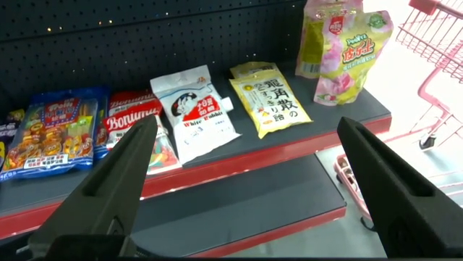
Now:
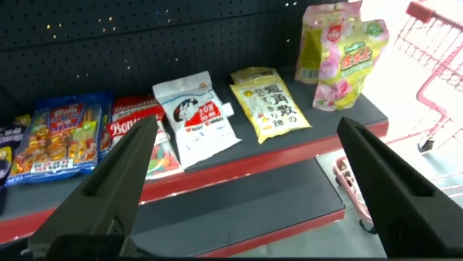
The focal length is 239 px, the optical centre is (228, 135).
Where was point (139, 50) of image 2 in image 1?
[137, 43]
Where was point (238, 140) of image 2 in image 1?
[237, 135]
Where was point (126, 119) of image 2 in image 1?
[123, 113]
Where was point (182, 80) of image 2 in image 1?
[180, 74]
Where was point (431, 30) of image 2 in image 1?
[434, 23]
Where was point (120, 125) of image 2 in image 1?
[116, 119]
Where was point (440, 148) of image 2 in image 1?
[442, 145]
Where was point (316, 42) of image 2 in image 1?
[317, 35]
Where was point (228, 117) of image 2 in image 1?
[228, 112]
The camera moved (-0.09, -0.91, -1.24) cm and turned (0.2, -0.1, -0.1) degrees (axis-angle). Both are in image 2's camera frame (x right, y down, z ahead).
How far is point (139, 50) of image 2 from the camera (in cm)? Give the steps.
Match in image 1: (137, 43)
Lens distortion: small
With the camera's turn undone = (137, 43) rotated by (-0.2, 0.1, 0.1) degrees = (138, 44)
Shift in y = 44 − 50 = -6 px, too small to triangulate
Depth by eye ≈ 56.8 cm
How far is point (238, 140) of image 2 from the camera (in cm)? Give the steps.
Match in image 1: (237, 135)
Lens distortion: small
With the camera's turn undone = (237, 135) rotated by (-0.2, 0.1, 0.1) degrees = (237, 136)
Shift in y = 136 − 140 = -4 px, too small to triangulate
Depth by eye ≈ 52.5 cm
